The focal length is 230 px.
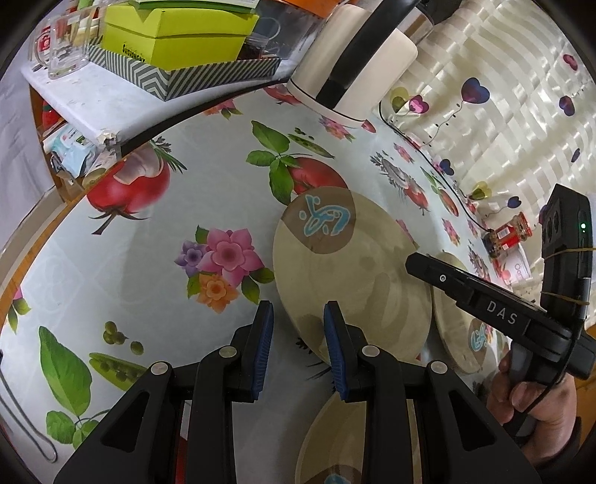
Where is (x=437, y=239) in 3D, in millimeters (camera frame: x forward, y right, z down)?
(272, 193, -14)

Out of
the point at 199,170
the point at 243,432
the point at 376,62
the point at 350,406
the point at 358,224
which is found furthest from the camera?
the point at 376,62

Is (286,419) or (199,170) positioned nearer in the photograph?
(286,419)

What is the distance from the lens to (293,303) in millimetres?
122

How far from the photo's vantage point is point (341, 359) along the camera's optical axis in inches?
2.97

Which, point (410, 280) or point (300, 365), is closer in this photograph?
point (300, 365)

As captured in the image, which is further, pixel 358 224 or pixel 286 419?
pixel 358 224

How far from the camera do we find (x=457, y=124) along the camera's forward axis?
34.9cm

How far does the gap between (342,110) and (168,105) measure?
229 millimetres

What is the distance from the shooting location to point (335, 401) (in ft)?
0.353

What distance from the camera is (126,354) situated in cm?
8.4

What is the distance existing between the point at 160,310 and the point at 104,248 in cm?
5.2

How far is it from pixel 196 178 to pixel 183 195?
1.8 cm

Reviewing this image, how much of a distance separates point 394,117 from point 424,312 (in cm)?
46.6

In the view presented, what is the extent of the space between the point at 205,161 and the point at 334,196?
10.3 centimetres

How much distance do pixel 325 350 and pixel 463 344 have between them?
0.630 ft

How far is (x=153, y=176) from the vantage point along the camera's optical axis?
0.435ft

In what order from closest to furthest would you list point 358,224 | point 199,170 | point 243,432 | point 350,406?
point 243,432
point 350,406
point 199,170
point 358,224

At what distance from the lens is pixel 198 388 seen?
5.7 centimetres

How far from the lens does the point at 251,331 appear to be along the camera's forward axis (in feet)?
0.300

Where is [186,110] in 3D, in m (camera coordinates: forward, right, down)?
(0.197, -0.121, -0.153)

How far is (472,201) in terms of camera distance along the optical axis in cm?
48.6

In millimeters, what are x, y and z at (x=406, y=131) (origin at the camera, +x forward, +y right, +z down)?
(450, 265, -284)
